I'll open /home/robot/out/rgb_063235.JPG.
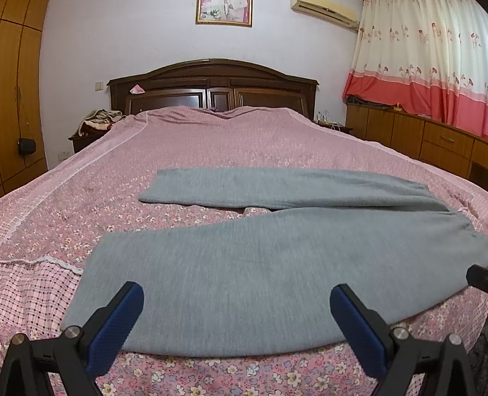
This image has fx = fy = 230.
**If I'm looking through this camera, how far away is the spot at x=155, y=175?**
45.9 centimeters

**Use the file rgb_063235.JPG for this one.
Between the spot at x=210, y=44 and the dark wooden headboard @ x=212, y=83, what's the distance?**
45.8 centimeters

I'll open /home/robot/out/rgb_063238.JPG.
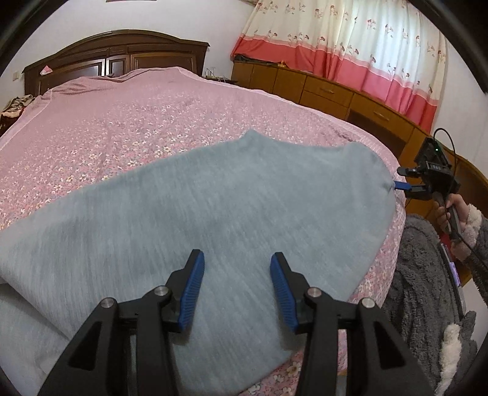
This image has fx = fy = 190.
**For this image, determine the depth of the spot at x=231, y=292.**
11.3 centimeters

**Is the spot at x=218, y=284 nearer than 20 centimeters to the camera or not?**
Yep

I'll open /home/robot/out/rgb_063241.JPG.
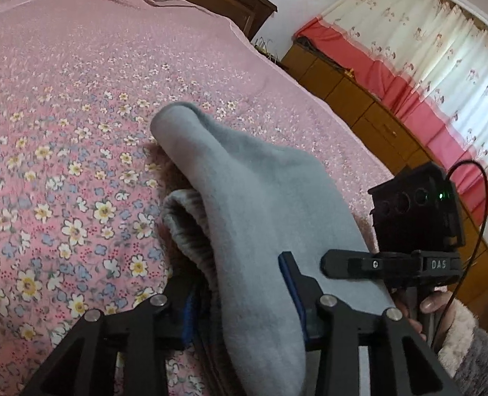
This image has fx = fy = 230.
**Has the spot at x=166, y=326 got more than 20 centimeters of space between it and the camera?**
Nope

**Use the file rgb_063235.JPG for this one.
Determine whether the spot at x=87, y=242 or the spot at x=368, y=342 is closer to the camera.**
The spot at x=368, y=342

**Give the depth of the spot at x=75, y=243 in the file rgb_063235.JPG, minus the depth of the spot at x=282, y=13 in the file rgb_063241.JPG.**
-148.9 centimeters

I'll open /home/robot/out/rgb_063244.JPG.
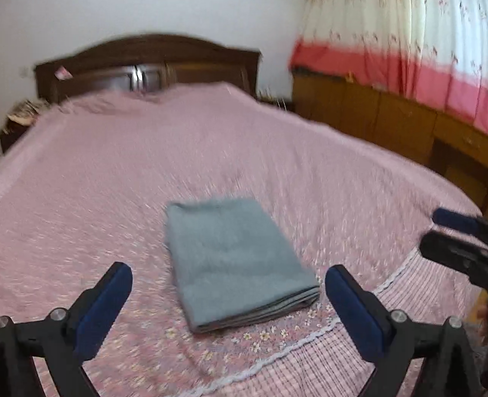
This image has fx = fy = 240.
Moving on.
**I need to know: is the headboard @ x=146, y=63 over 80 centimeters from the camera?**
Yep

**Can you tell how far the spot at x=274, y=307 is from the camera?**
23.4 centimeters

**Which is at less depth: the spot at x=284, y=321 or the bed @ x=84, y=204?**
The spot at x=284, y=321

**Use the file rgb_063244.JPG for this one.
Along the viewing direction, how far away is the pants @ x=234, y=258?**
29.5 centimeters

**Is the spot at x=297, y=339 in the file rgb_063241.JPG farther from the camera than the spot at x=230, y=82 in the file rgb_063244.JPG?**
Nope

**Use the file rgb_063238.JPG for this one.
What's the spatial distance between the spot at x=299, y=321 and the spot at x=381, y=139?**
187.3 centimeters

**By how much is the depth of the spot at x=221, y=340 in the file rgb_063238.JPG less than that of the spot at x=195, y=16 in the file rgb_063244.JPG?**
164.1 centimeters

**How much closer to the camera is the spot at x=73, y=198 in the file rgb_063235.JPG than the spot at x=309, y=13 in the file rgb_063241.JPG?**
143.5 centimeters

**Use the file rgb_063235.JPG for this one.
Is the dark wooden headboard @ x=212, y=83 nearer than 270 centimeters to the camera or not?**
Yep

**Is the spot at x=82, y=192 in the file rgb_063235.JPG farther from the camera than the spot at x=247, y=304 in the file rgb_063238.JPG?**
Yep

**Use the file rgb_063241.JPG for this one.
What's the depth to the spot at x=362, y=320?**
6.7 centimeters

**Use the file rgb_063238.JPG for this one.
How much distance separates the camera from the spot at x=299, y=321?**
6.7 centimeters

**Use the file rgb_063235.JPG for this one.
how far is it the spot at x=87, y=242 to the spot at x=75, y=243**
2.0 centimeters

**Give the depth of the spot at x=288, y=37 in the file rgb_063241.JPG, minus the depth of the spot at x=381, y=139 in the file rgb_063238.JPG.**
76.0 centimeters

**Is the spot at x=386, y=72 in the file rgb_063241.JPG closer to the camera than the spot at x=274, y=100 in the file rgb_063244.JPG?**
Yep

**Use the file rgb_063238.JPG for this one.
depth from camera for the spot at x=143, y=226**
13.9 centimeters

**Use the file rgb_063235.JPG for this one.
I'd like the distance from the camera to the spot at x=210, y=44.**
190.1 centimeters

